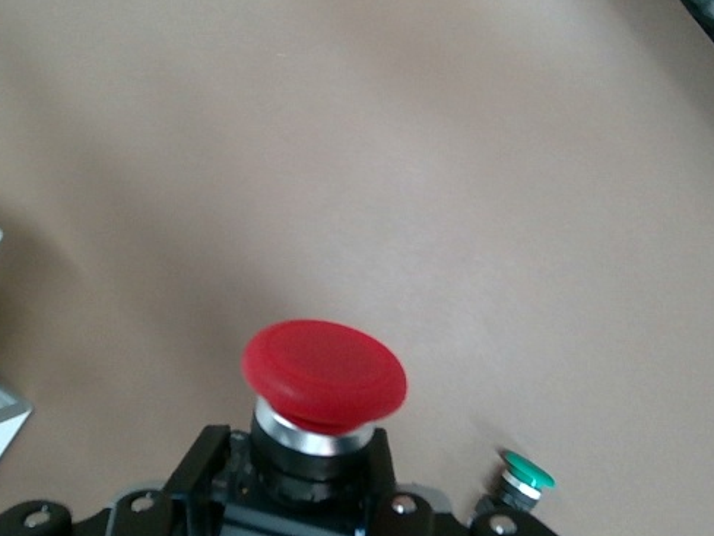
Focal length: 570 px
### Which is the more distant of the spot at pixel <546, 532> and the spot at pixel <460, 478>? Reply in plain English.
Comparing the spot at pixel <460, 478> and the spot at pixel <546, 532>, the more distant object is the spot at pixel <460, 478>.

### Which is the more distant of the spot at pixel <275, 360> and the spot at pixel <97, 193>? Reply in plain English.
Comparing the spot at pixel <97, 193> and the spot at pixel <275, 360>, the more distant object is the spot at pixel <97, 193>.

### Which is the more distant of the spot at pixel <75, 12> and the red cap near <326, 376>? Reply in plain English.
Comparing the red cap near <326, 376> and the spot at pixel <75, 12>, the more distant object is the spot at pixel <75, 12>.

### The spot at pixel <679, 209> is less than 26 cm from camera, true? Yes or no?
No

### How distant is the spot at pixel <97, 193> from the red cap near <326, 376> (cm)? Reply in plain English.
A string stretched from the red cap near <326, 376> to the spot at pixel <97, 193> would measure 37.8 cm.

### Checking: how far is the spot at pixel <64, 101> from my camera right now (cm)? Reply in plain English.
Seen from the camera, the spot at pixel <64, 101> lies at a depth of 44.0 cm.

